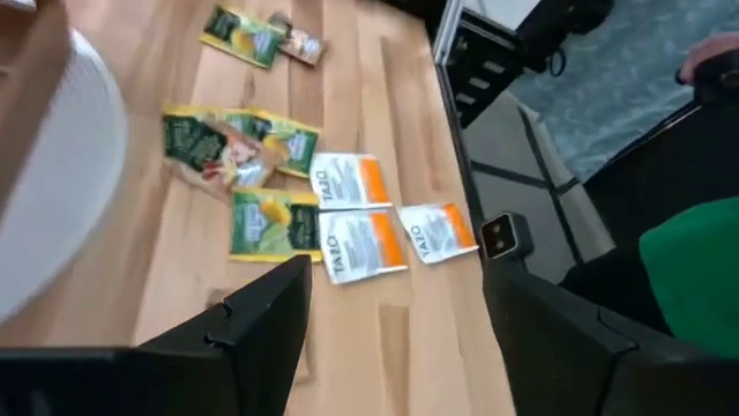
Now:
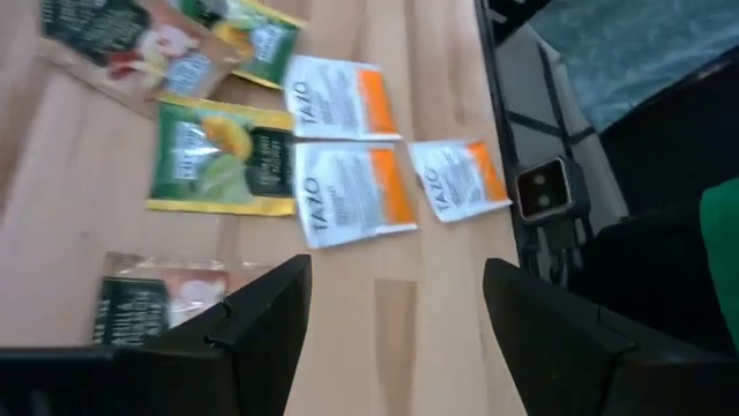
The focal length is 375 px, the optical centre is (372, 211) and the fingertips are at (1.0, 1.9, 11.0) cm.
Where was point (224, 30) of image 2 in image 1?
[270, 141]
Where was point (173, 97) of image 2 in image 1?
[242, 188]
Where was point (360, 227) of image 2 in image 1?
[366, 269]
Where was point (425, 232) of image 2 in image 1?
[413, 271]
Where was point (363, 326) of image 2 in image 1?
[371, 338]
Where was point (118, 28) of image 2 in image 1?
[208, 147]
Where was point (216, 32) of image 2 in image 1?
[265, 143]
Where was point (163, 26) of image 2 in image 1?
[234, 143]
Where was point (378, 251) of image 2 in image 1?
[380, 285]
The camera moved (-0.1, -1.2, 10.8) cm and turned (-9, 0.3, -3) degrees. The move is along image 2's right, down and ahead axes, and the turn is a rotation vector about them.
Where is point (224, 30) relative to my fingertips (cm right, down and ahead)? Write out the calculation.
Match in image 1: (270, 141)
Lens distortion: small
Corrected for the turn = (270, 141) rotated by (9, -0.3, 3) degrees = (269, 72)
Shift in x = 269 - 224 = 45 px
Pixels from centre = 269 - 372 = -103 px
Depth = (focal length * move right - pixels from centre * move ahead) / shift = (375 * (-0.1) - (-103) * 10.8) / 45 = (-37.5 - (-1112.4)) / 45 = 1074.9 / 45 = 23.9 cm
Right of the camera ~ -9.5 cm
Down from the camera ~ -11.6 cm
Offset = (right, down, depth) - fingertips = (-9.5, -11.6, 23.9) - (1.0, 1.9, 11.0) = (-10.5, -13.5, 12.9) cm
If I closed now, would that point be between the fingertips? no
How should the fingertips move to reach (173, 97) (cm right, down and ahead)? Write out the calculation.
Match in image 1: (242, 188)
Lens distortion: small
Corrected for the turn = (242, 188) rotated by (9, -0.3, 3) degrees = (240, 121)
Shift in x = 240 - 173 = 67 px
Pixels from centre = 240 - 372 = -132 px
Depth = (focal length * move right - pixels from centre * move ahead) / shift = (375 * (-0.1) - (-132) * 10.8) / 67 = (-37.5 - (-1425.6)) / 67 = 1388.1 / 67 = 20.7 cm
Right of the camera = (x - centre x) * depth / focal length = (173 - 372) * 20.7 / 375 = -11.0 cm
Down from the camera = (y - centre y) * depth / focal length = (97 - 211) * 20.7 / 375 = -6.3 cm
Offset = (right, down, depth) - fingertips = (-11.0, -6.3, 20.7) - (1.0, 1.9, 11.0) = (-12.0, -8.2, 9.7) cm
If I closed now, would that point be between the fingertips? no
